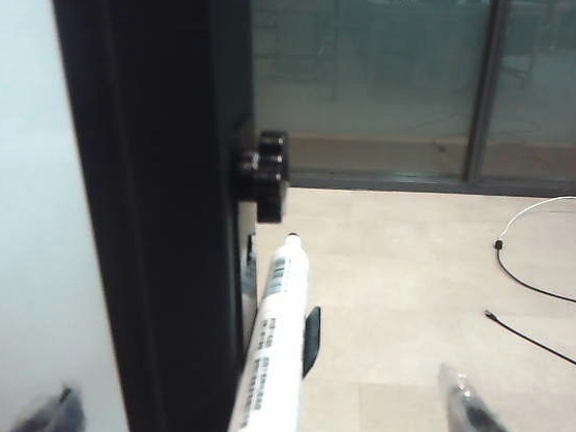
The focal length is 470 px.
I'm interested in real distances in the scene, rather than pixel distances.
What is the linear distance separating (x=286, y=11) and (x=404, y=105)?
2.092 feet

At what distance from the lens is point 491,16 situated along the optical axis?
1870mm

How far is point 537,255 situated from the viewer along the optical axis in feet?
5.741

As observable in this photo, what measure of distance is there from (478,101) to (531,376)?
4.062 ft

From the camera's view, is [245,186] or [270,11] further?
[270,11]

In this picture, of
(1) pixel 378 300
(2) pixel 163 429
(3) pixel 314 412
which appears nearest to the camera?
(2) pixel 163 429

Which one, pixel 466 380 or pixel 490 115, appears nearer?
pixel 466 380

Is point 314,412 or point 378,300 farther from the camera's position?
point 378,300

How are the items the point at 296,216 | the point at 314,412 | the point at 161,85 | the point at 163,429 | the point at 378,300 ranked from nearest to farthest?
1. the point at 161,85
2. the point at 163,429
3. the point at 314,412
4. the point at 378,300
5. the point at 296,216

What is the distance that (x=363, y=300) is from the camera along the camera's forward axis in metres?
1.487

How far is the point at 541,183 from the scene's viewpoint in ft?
7.131

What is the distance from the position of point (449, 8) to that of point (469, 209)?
847 mm

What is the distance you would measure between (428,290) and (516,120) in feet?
3.312

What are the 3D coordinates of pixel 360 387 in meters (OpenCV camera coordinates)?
(0.180, 0.429, 1.176)

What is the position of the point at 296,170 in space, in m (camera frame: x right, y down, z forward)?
(0.042, -0.216, 2.224)

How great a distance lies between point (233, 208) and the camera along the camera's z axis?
0.101 meters

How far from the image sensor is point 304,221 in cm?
196.6

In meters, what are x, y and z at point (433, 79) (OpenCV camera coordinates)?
(0.625, -0.587, 1.999)

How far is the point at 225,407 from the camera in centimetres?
12.0

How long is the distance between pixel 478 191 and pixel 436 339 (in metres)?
1.095

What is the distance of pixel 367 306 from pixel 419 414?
1.351 feet

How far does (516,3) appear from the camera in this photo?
6.040 ft

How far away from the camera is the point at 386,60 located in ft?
6.479
